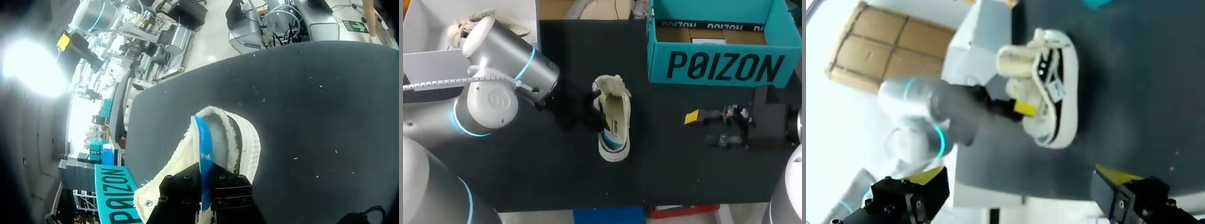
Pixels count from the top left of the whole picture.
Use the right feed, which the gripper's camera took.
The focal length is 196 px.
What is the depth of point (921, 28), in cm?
159.5
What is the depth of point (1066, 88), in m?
0.352
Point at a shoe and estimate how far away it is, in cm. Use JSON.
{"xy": [1053, 80], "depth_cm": 34.6}
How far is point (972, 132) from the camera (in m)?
0.366
